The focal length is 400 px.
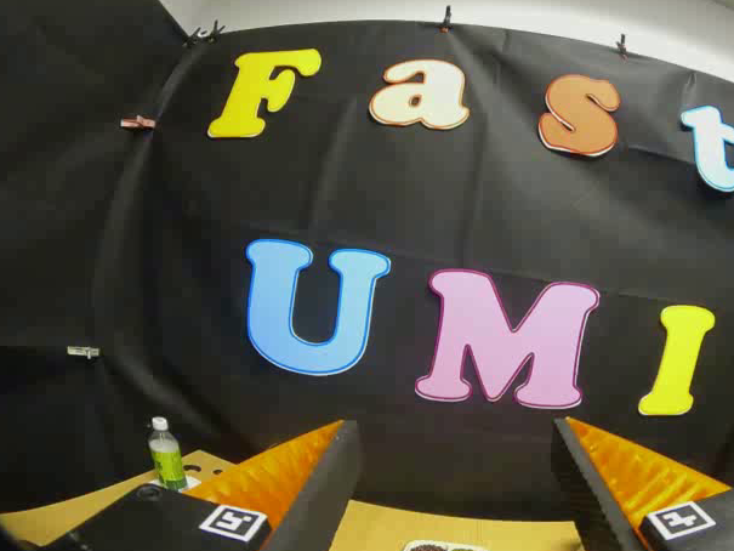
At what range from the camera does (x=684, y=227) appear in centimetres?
68.6

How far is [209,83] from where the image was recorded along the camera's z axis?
3.313ft

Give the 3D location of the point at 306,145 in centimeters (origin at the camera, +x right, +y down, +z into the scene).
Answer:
(-15.9, -35.2, 90.6)

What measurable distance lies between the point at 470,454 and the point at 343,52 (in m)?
1.18

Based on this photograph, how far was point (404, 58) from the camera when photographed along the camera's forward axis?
0.88 m

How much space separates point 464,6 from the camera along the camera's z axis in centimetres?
88.9

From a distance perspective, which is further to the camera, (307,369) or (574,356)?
(307,369)

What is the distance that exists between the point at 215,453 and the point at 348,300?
628 millimetres

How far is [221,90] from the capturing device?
0.99 metres

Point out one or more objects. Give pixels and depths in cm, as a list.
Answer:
- green-labelled bottle (166, 454): 62.5 cm

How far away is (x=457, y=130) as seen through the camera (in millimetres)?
829

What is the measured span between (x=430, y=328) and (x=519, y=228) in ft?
1.00

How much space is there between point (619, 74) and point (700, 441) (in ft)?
3.65

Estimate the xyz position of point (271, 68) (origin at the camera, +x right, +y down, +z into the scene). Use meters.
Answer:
(-0.307, -0.648, 0.960)

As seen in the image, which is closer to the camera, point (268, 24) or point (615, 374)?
point (615, 374)

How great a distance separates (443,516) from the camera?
712mm

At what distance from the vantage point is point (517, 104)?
804 millimetres
